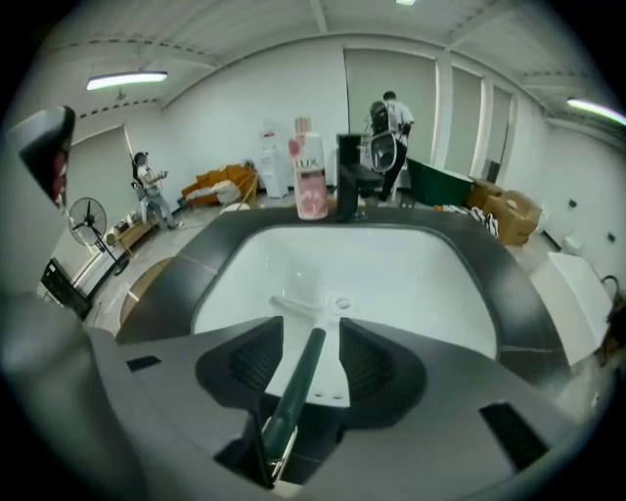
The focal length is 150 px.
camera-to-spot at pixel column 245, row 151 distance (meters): 2.42
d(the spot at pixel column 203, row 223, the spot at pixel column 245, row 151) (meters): 1.59
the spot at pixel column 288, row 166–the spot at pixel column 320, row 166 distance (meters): 2.64
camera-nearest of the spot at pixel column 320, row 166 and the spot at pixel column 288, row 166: spot at pixel column 320, row 166
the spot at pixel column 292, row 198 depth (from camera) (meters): 2.54
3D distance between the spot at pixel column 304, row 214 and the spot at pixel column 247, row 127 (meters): 3.02
